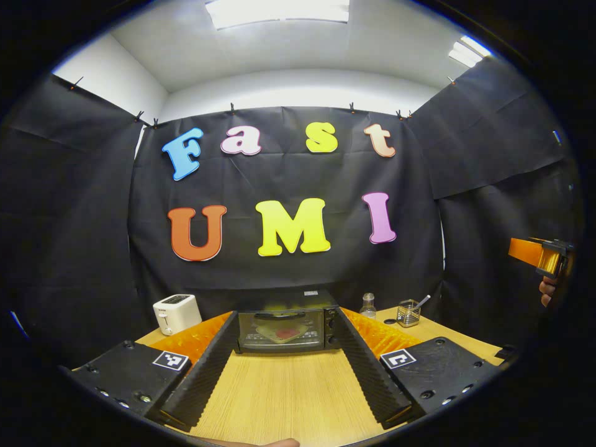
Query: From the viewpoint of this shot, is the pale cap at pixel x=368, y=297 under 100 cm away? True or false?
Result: True.
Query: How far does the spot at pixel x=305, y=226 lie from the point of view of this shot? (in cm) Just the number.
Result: 93.2
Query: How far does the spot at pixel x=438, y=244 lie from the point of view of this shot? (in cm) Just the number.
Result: 91.6
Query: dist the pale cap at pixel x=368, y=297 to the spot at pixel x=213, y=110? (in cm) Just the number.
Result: 162.3
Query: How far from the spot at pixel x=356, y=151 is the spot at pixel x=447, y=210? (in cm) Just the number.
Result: 65.9
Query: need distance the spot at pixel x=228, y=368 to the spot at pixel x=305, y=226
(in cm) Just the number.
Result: 73.8
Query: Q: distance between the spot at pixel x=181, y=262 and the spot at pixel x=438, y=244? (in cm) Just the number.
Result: 135.7
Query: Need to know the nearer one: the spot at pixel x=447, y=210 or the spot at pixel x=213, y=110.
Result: spot at pixel x=447, y=210
